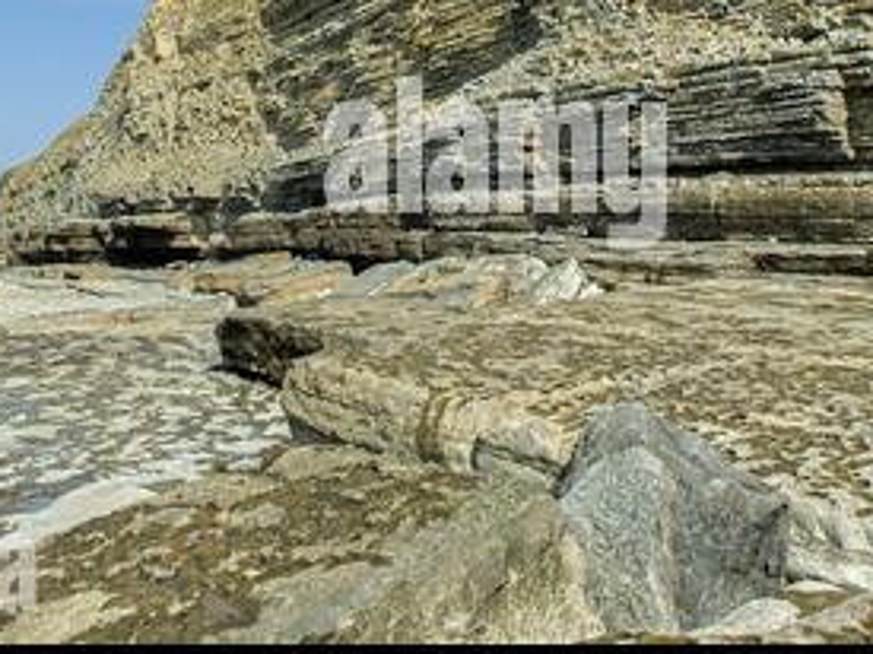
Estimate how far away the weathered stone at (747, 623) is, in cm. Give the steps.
Endpoints: (699, 641), (797, 605)
Real span ≈ 29.9 cm
Apparent span = √((797 - 699)² + (641 - 605)²) = 104 px
Focal length ≈ 950 px
Distance = focal length · real span / apparent span = 950 · 29.9 / 104 = 273.1 cm
